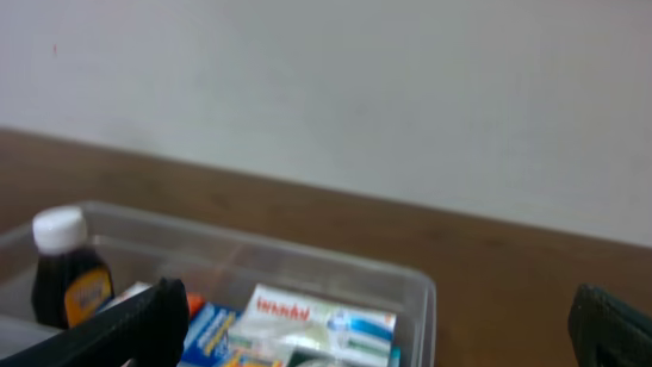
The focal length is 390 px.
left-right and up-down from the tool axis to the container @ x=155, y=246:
20 centimeters left, then 13 centimeters down.
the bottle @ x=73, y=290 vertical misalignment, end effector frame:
13 centimeters down.
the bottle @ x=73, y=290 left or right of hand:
Left.
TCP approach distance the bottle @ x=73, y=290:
15 centimeters.
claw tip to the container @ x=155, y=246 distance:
32 centimeters.
